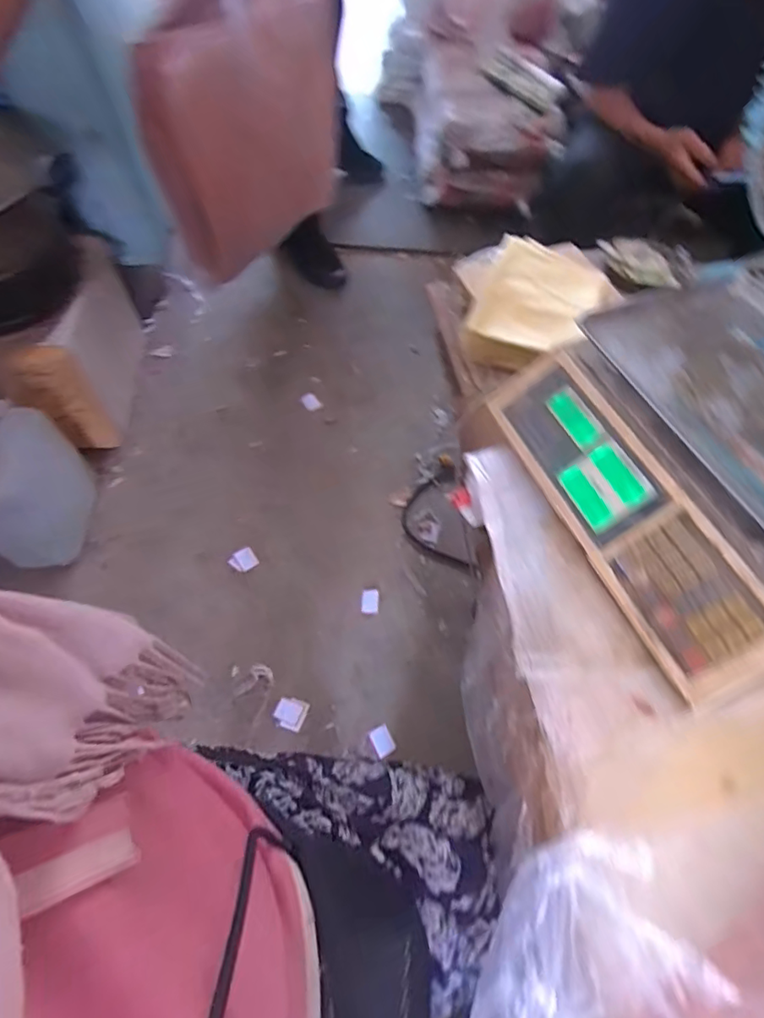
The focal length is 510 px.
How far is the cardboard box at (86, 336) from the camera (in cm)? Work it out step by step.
Endpoints: (109, 255), (15, 401)
Actual size: about 33.0 cm
Size in the image = sqrt((109 - 15)^2 + (401 - 255)^2) = 174 px
Depth = focal length * actual size / size in the image = 510 * 33.0 / 174 = 96.7 cm
